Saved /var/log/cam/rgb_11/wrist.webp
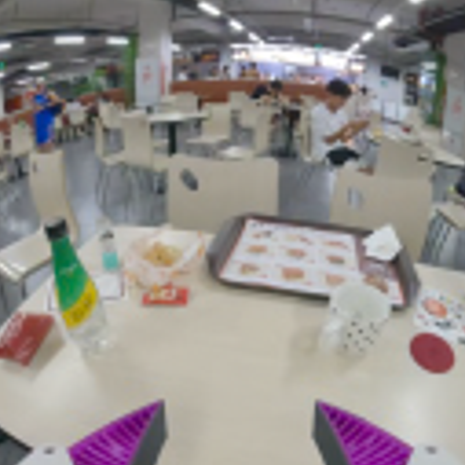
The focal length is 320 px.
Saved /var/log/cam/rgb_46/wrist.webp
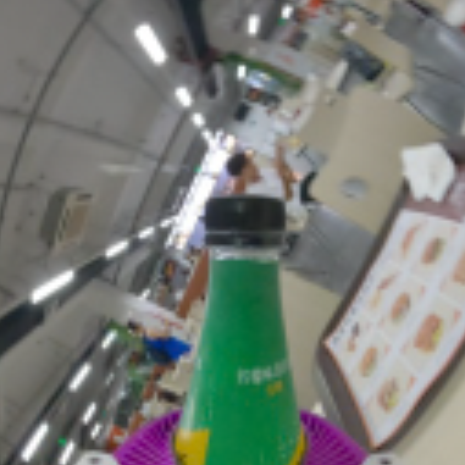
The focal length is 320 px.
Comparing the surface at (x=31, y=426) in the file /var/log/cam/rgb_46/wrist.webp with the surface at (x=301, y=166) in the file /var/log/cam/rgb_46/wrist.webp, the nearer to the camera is the surface at (x=301, y=166) in the file /var/log/cam/rgb_46/wrist.webp.
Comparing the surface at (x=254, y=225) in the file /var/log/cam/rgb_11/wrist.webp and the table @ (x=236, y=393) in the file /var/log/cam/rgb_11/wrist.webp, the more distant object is the surface at (x=254, y=225) in the file /var/log/cam/rgb_11/wrist.webp.
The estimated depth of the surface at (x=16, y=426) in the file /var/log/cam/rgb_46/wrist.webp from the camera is 4307 millimeters.
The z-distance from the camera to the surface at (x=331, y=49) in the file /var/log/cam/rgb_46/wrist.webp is 5368 millimeters.
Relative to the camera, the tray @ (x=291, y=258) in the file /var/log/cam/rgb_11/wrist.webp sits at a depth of 664 millimeters.
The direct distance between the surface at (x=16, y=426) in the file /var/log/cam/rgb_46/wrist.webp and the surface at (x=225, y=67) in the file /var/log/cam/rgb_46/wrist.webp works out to 9021 millimeters.
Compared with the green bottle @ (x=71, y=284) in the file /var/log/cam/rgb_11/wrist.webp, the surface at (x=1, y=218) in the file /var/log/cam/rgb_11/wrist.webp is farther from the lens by 2553 millimeters.
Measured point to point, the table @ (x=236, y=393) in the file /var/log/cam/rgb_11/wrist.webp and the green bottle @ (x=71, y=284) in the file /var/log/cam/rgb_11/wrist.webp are 260 millimeters apart.
